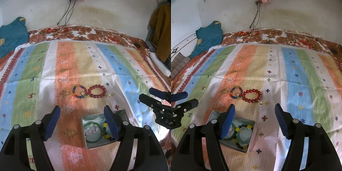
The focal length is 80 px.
Q: In this picture, how far from the camera is the point at (59, 79)? (in centimeters)
A: Around 33.8 centimeters
Q: In this picture, how far from the camera is the floral bedspread located at (93, 33)? (in centimeters)
A: Around 73.9 centimeters
Q: In this picture, how far from the camera is the point at (102, 75)? (in centimeters)
A: Around 38.7 centimeters
Q: In this picture, how far from the camera is the striped cloth located at (49, 73)? (in centimeters)
A: Around 34.5 centimeters
Q: In this picture, how far from the camera is the point at (77, 146)? (in centimeters)
A: Around 18.9 centimeters
